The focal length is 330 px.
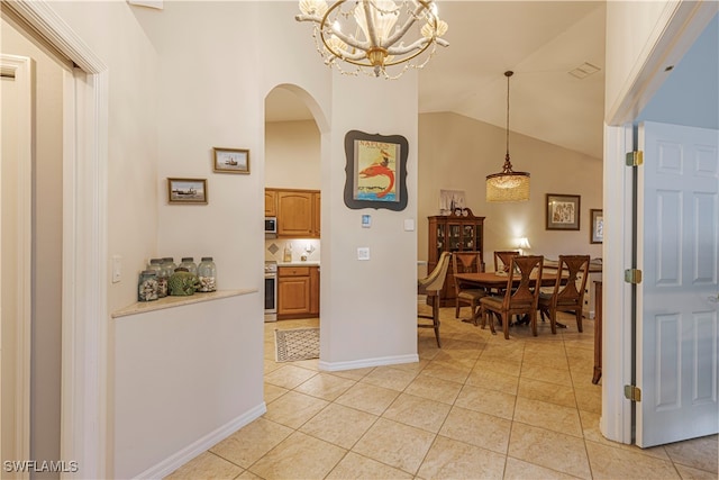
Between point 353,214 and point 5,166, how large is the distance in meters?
2.20

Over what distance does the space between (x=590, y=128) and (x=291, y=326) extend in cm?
633

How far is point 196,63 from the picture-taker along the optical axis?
2127 mm

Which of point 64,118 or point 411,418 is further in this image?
point 411,418

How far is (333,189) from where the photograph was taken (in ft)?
9.84

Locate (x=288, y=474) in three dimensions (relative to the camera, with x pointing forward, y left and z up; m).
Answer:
(1.69, 0.37, -1.20)

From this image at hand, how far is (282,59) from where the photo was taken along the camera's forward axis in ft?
8.29

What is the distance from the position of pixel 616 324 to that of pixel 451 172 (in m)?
4.97

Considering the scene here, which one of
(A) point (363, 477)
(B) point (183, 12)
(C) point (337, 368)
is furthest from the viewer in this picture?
(C) point (337, 368)

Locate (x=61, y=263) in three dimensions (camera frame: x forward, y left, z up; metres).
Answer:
(1.44, 1.30, -0.10)

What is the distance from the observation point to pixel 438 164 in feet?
21.2

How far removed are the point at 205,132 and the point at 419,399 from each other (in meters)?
2.43

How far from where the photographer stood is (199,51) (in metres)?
2.14

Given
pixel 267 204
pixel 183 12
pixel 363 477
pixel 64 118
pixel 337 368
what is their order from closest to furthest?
pixel 64 118
pixel 363 477
pixel 183 12
pixel 337 368
pixel 267 204

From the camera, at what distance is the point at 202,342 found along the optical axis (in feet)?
6.29

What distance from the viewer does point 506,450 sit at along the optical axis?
1.90m

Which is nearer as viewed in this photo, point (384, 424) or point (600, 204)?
point (384, 424)

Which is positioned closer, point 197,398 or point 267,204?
point 197,398

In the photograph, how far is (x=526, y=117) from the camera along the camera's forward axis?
20.4ft

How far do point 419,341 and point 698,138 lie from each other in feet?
9.83

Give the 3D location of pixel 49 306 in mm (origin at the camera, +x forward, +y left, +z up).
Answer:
(1441, 1350, -289)

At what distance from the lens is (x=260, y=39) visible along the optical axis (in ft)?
7.66

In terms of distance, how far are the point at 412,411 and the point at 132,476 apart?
164cm
